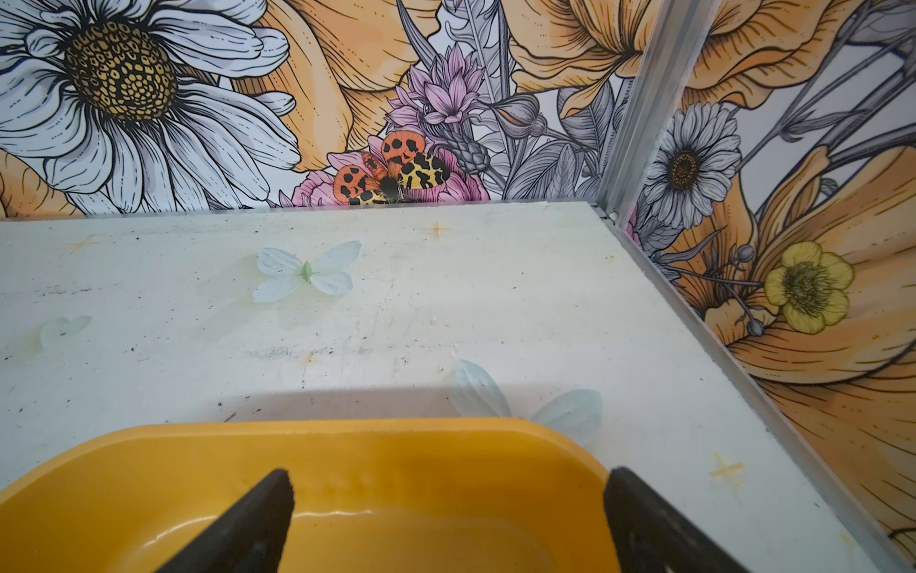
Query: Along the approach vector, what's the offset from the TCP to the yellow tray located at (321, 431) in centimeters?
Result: 3.7 cm
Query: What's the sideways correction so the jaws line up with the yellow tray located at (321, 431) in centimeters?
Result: left: 5.2 cm
